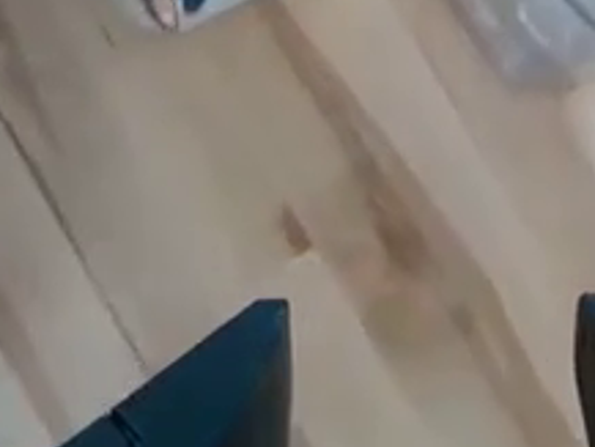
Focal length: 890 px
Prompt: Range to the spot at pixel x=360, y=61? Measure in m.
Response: 0.402

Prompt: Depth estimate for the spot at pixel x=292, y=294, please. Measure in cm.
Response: 38.5

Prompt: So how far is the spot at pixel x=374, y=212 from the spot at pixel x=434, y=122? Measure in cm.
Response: 5.1

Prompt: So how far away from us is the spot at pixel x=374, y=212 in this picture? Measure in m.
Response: 0.393

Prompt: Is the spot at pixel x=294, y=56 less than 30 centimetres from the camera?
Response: no

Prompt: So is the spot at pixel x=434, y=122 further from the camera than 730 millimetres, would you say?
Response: no

